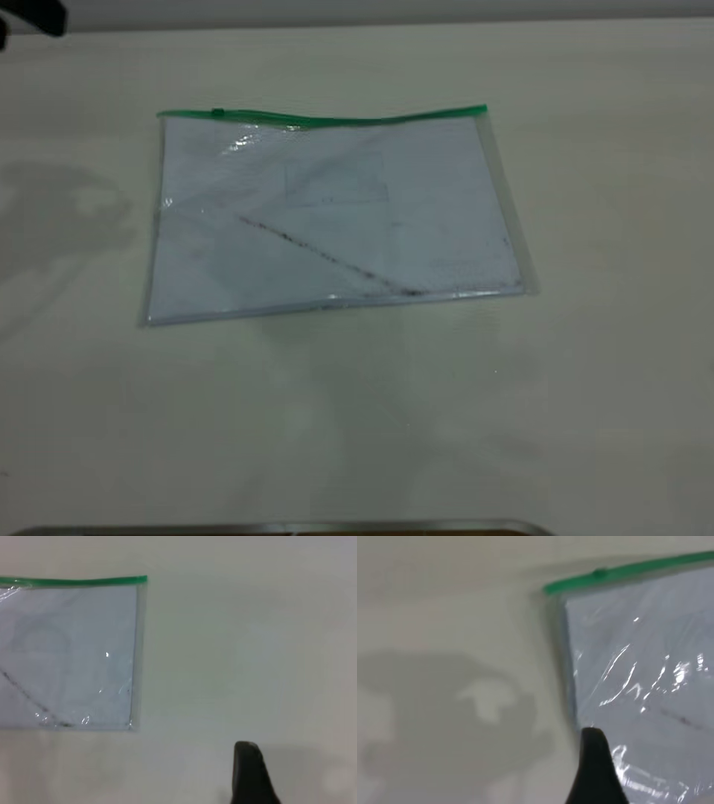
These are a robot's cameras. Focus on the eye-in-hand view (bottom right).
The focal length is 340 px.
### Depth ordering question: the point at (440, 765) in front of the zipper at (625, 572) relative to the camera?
yes

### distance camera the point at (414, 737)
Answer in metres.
0.277

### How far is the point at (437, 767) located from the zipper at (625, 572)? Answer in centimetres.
25.0

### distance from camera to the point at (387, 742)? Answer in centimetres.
27.1

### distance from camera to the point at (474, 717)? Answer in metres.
0.291

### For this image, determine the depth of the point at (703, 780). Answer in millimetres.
349

